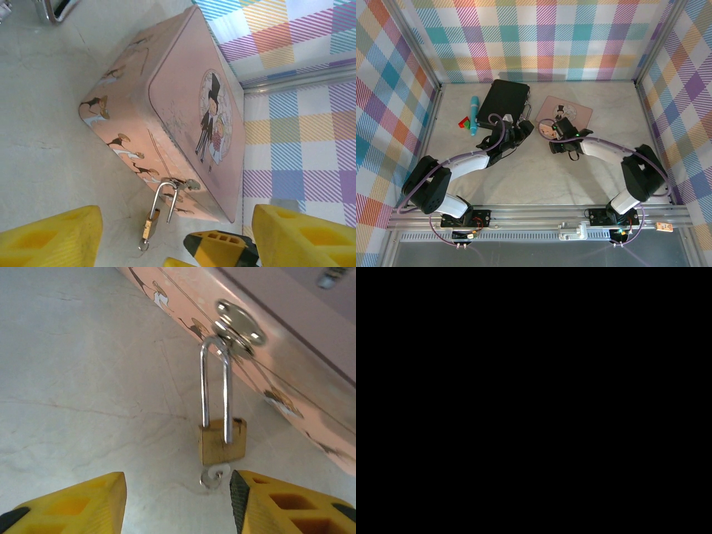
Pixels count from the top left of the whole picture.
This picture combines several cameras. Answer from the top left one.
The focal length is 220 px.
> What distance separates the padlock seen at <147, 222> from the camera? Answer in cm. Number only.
25.6
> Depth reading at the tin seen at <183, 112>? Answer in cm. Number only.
21.0
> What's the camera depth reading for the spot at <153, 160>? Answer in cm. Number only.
22.6
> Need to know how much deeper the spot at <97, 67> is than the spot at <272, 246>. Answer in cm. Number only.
15.6
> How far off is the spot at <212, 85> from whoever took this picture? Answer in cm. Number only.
28.3
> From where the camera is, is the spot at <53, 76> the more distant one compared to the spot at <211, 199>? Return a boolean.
false
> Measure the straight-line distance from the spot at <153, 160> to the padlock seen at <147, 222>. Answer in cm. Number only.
8.3
